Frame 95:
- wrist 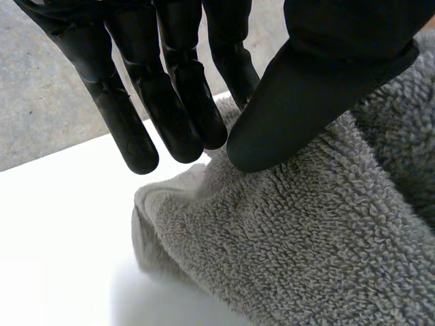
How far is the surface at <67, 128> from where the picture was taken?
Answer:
62.1 centimetres.
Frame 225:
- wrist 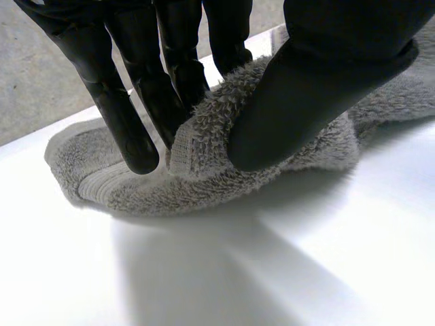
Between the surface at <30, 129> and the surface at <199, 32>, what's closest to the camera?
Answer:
The surface at <30, 129>.
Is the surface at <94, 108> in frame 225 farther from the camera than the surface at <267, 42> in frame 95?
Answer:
No.
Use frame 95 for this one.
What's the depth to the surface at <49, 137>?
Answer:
60.8 centimetres.
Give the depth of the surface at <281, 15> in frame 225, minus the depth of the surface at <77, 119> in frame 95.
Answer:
25.8 centimetres.
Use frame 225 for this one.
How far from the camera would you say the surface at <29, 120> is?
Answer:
60.0 centimetres.
